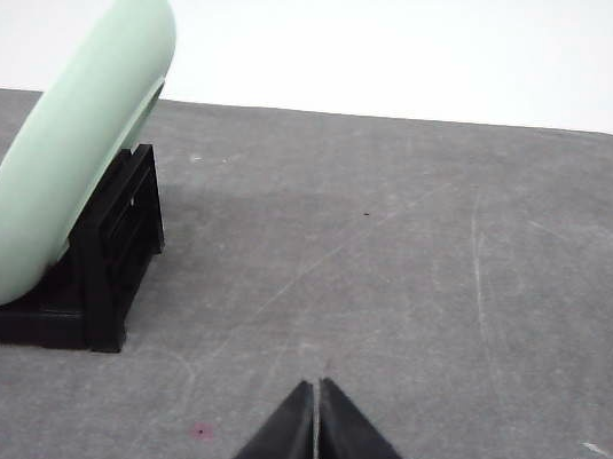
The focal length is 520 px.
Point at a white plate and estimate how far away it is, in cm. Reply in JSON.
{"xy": [92, 113], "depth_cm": 21.1}
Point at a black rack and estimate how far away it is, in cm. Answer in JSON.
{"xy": [77, 309], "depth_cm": 28.0}
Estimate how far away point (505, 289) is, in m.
0.368
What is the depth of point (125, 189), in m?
0.291
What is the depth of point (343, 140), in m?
0.602
